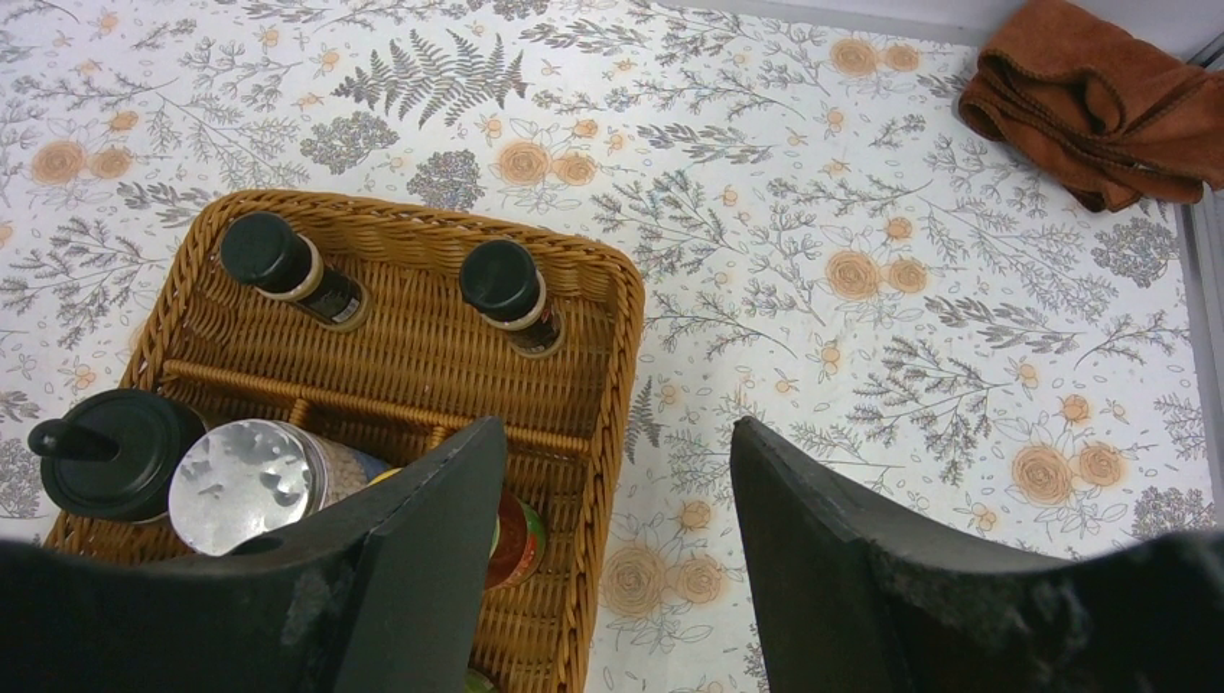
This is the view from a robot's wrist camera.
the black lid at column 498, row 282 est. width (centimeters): 4
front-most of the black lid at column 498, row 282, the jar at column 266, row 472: jar
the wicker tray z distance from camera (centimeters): 36
